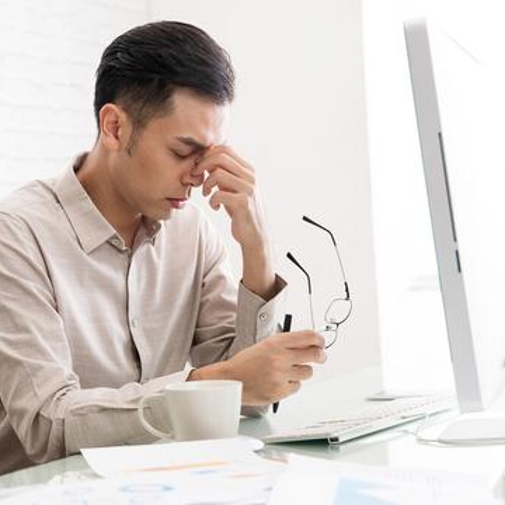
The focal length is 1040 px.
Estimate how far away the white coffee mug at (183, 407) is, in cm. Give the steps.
Opposite edges: (137, 413), (241, 408)
True size ≈ 11.4 cm
Apparent size = √((241 − 137)² + (413 − 408)²) = 104 px
Distance = focal length × true size ÷ apparent size = 1040 × 11.4 ÷ 104 = 114.0 cm
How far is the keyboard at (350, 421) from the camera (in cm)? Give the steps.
Opposite edges: (279, 443), (449, 395)
True size ≈ 21.9 cm
Apparent size = √((449 − 279)² + (443 − 395)²) = 177 px
Distance = focal length × true size ÷ apparent size = 1040 × 21.9 ÷ 177 = 128.7 cm
